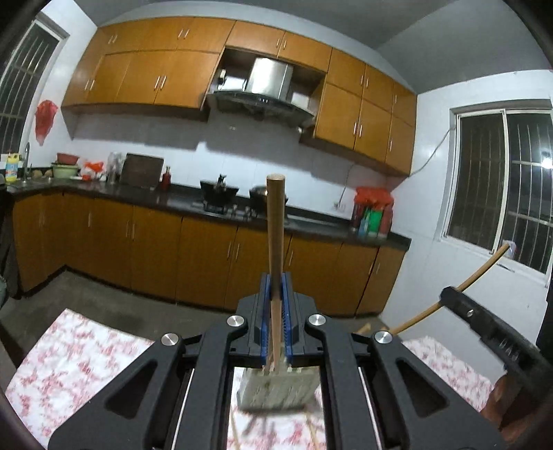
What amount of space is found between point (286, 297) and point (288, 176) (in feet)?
6.328

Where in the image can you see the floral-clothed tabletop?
[68,360]

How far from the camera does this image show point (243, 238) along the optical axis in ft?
4.643

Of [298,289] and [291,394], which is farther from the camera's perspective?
[298,289]

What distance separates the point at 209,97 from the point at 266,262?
1.317 metres

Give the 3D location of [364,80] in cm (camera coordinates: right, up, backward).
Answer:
(83.4, 135.1, -154.3)

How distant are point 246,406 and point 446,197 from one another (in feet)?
6.516

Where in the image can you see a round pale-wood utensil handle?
(274, 222)

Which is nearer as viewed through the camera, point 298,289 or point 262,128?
point 298,289

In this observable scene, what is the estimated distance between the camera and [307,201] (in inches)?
80.58

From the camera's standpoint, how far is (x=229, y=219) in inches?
53.84

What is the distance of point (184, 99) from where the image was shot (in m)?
1.305

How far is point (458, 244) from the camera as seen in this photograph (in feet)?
4.042

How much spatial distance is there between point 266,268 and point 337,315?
33.23 inches

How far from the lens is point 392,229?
2004 mm

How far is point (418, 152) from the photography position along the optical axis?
67.94 inches

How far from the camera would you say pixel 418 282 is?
1531mm

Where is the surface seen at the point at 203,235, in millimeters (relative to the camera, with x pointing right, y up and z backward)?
(-476, -68, -1354)

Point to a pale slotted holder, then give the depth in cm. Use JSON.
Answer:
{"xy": [276, 389], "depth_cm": 26.5}

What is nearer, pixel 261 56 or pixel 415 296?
pixel 261 56
